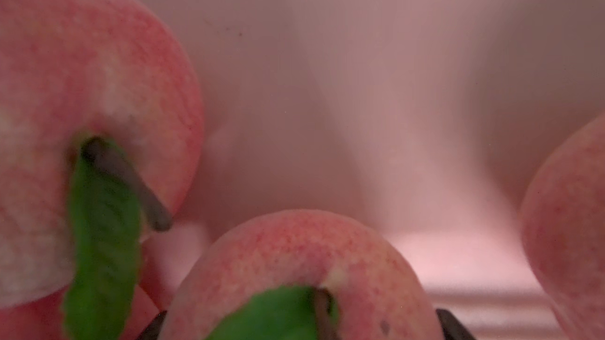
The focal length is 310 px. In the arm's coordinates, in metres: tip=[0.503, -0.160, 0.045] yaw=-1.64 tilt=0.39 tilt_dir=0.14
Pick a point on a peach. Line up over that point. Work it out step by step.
Peach: at (367, 297)
Where the gripper would land: (308, 275)
Offset right in the image ≈ 0.017 m
Offset up in the image ≈ 0.021 m (measured parallel to the ground, though from here the point appears below the landing spot)
Image right, in the arm's axes = (cos(yaw), sin(yaw)) = (cos(-1.64), sin(-1.64)) = (-0.069, -0.998)
Image up, in the arm's axes = (-sin(yaw), cos(yaw)) = (0.998, -0.069)
Move = offset right · image right + offset up · image up = 0.017 · (-0.069, -0.998) + 0.021 · (0.998, -0.069) = (0.020, -0.018) m
Goal = tip + move = (0.503, -0.160) + (0.020, -0.018) = (0.523, -0.178) m
Distance to move = √(0.020² + (-0.018)²) = 0.027 m
Lined up to begin with (within 0.02 m)? 0.027 ≥ 0.02, so no
